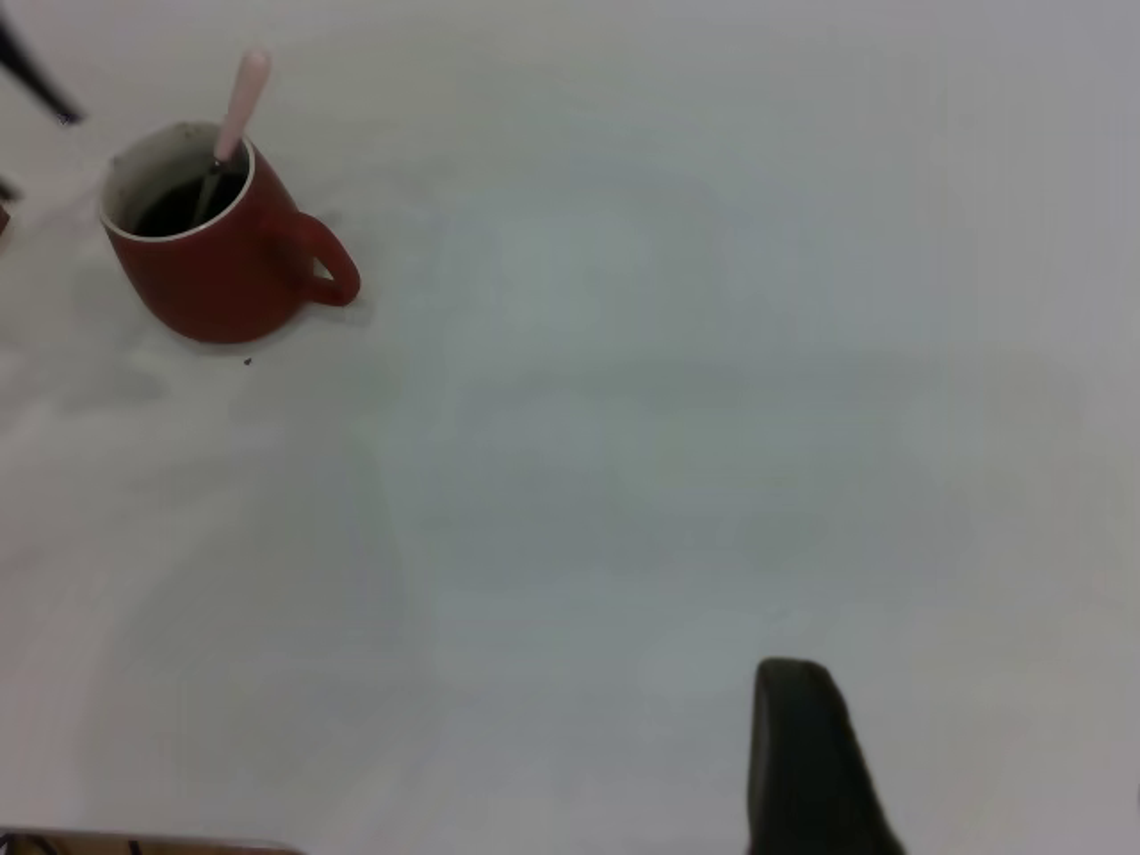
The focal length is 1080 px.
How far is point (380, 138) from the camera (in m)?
0.66
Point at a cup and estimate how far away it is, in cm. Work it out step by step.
Pixel: (227, 280)
Edges: (137, 293), (287, 193)
Size in the image = sqrt((287 - 137)**2 + (293 - 193)**2) = 180 px
Physical size ~ 9.4 cm
Depth = focal length * physical size / size in the image = 1080 * 9.4 / 180 = 56.4 cm
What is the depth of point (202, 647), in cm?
50.4
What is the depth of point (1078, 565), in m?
0.49
